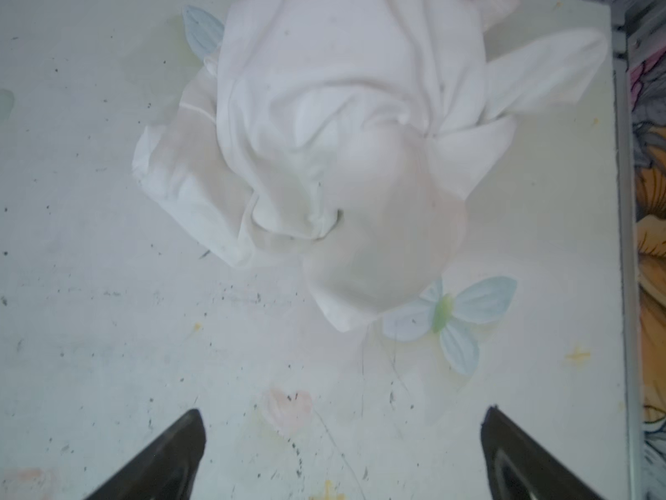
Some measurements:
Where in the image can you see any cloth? <339, 152>
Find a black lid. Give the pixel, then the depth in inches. There isn't a black lid in this view.
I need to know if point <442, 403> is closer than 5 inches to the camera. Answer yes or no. no
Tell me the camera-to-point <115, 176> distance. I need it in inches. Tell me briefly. 8.4 inches.
